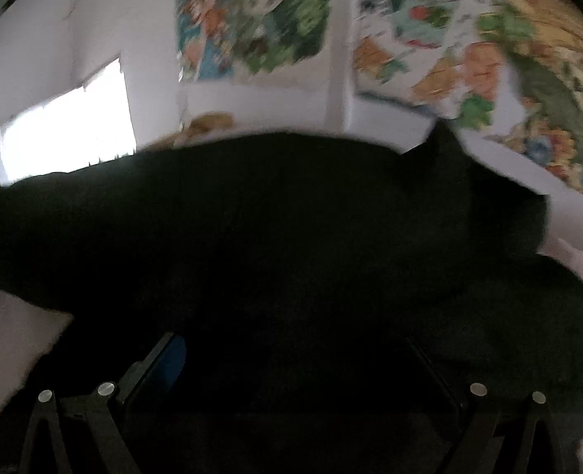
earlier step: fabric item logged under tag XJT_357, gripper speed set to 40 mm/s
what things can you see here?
a big piece of dark fabric, two dark gripper fingers, colourful floral prints on a pale wall, and a bright window-like area on the left.

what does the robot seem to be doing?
handling some dark fabric

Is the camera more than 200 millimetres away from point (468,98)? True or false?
true

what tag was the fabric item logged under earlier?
it was logged under tag XJT_357.

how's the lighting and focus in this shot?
the dark middle is underexposed, the left edge is blown out, and the background is a bit blurry.

